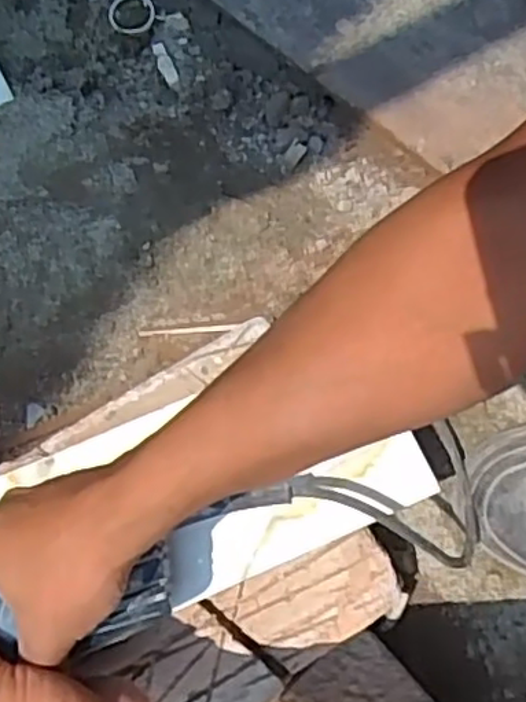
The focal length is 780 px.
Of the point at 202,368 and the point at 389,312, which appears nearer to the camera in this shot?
the point at 389,312

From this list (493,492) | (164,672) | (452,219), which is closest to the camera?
(452,219)

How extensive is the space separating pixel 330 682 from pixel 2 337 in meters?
0.333

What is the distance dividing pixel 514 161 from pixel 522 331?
70 millimetres

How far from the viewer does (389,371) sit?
0.337 meters

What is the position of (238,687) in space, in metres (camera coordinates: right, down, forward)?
(-0.017, 0.189, 0.479)

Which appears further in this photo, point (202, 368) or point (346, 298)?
point (202, 368)

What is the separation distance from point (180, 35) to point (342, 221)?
0.238 meters

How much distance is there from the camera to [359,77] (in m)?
0.615

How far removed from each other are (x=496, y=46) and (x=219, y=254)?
29.0 cm

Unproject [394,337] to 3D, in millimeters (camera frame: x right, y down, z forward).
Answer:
(54, -8, 334)

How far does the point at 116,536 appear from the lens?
0.374 metres

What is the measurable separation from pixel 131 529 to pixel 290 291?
0.894ft

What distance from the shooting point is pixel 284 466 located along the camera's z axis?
373mm

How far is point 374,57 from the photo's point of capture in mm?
622

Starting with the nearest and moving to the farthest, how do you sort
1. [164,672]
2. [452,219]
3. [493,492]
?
[452,219]
[164,672]
[493,492]

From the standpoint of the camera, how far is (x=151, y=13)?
0.688 metres

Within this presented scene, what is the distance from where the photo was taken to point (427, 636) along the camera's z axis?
577mm

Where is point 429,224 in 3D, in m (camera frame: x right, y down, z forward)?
(0.069, -0.055, 0.331)

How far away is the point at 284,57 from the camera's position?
627 millimetres

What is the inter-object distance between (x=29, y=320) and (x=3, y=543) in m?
0.242

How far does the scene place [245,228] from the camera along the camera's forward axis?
0.596 m
